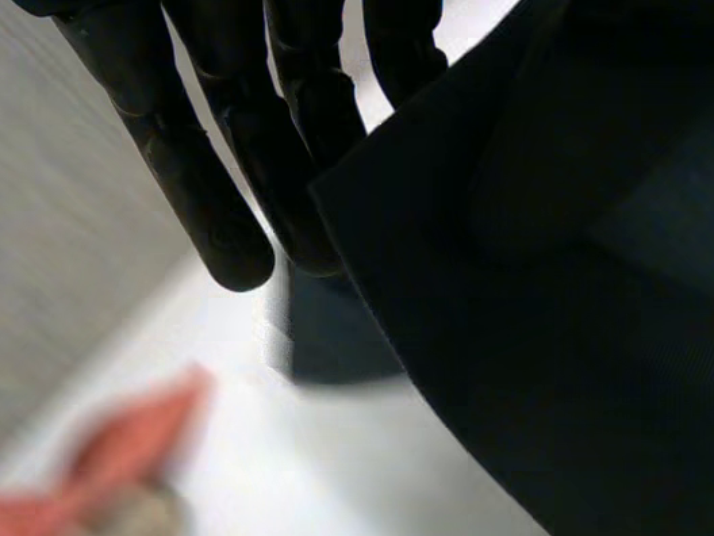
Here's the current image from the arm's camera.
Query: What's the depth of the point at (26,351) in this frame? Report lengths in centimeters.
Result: Approx. 59.8 centimetres.
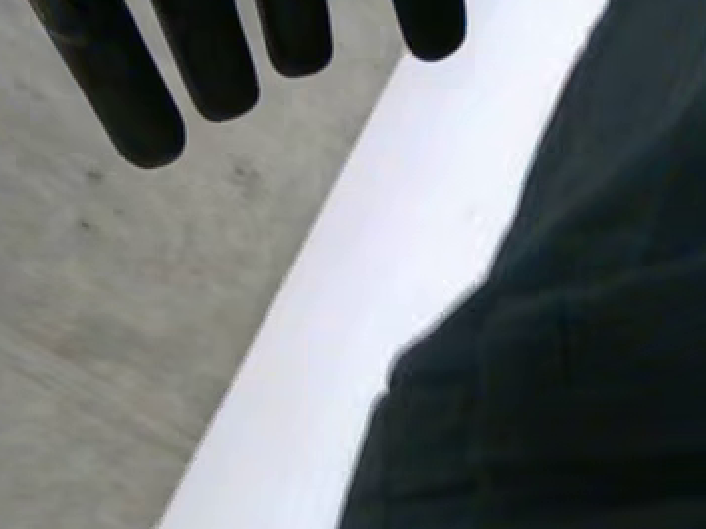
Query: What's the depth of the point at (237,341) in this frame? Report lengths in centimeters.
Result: Approx. 62.6 centimetres.
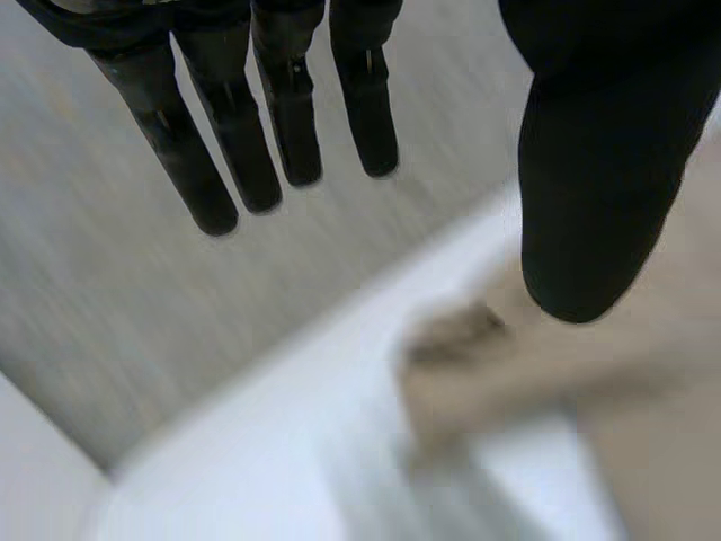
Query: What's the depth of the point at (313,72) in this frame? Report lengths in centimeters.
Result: Approx. 61.0 centimetres.
